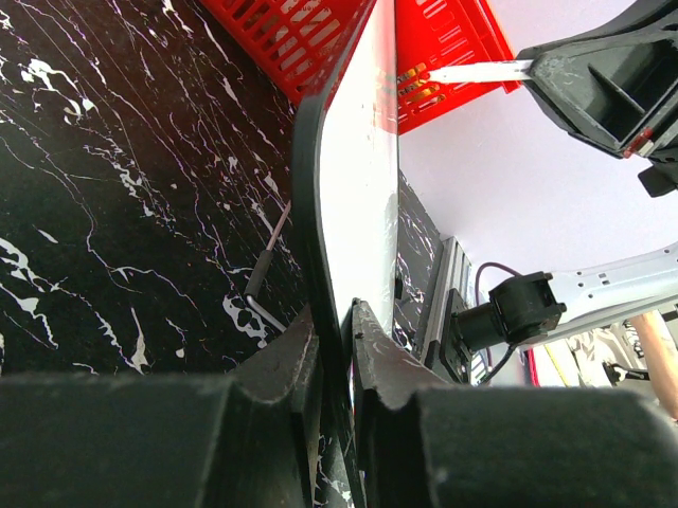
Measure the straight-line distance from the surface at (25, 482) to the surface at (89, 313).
0.215 metres.
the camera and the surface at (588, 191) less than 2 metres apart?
Yes.
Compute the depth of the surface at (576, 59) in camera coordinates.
0.229 metres.
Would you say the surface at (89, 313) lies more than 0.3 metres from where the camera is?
No.
